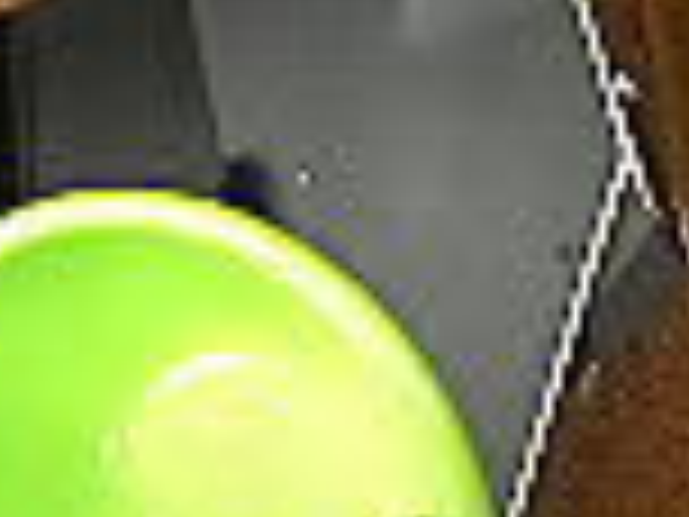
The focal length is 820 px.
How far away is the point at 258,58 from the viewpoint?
49.0cm

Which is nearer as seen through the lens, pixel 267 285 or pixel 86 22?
pixel 267 285

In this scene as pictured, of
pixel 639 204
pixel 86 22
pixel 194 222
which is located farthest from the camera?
pixel 86 22

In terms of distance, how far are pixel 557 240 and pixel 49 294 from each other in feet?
1.014

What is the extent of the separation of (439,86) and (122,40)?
25.0 cm

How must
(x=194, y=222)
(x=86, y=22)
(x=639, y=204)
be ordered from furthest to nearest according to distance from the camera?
1. (x=86, y=22)
2. (x=639, y=204)
3. (x=194, y=222)

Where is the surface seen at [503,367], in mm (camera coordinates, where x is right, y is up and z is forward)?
(82, -56, 431)

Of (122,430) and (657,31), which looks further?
(657,31)

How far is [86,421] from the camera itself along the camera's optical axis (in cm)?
17.7

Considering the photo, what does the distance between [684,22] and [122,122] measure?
1.494ft

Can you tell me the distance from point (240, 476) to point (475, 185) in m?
0.303

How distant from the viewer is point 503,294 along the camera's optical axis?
0.433 m

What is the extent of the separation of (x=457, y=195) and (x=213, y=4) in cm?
19.8

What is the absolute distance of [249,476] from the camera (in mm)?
168

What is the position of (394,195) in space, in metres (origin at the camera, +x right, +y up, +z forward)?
(0.028, 0.036, 0.462)

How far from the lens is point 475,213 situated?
442 millimetres

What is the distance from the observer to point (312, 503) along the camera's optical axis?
165mm

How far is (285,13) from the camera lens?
1.584ft

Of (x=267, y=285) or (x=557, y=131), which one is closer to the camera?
(x=267, y=285)

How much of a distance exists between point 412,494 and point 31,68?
1.772ft

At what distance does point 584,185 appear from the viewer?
1.380 ft

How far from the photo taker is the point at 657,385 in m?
0.699

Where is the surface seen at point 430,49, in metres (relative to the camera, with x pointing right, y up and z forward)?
(0.048, 0.117, 0.453)
